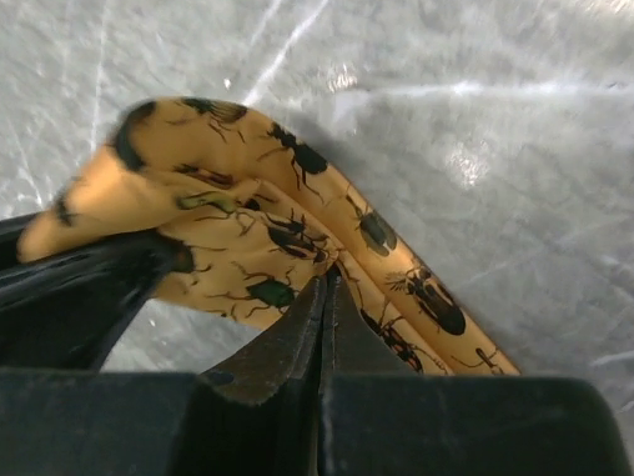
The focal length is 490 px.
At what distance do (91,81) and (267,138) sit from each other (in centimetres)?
11.8

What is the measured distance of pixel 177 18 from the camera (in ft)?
0.57

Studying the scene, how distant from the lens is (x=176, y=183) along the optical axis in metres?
0.11

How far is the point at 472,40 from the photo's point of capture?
0.12m

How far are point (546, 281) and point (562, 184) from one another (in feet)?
0.09

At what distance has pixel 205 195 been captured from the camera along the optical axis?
0.12 metres

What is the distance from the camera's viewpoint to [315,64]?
0.486 ft

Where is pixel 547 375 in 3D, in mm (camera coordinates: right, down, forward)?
(65, 39, 136)

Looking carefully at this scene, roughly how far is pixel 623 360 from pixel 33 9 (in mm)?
262

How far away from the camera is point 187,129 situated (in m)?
0.11

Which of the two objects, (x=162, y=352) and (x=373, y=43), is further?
(x=162, y=352)

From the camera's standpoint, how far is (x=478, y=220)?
134mm

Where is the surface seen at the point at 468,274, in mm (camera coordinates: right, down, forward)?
(44, 10, 140)

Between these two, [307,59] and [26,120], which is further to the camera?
[26,120]

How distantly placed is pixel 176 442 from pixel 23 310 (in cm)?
8.7

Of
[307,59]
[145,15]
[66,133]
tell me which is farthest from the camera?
[66,133]

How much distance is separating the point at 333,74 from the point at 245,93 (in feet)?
0.12

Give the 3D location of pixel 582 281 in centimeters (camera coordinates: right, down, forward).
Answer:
(6.9, 1.1, 12.3)

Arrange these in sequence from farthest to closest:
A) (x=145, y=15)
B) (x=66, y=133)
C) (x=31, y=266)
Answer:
(x=66, y=133) → (x=145, y=15) → (x=31, y=266)

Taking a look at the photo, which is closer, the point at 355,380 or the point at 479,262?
the point at 355,380

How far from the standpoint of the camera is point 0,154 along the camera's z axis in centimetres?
27.4

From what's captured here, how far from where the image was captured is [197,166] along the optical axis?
117 mm

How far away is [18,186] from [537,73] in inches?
10.54
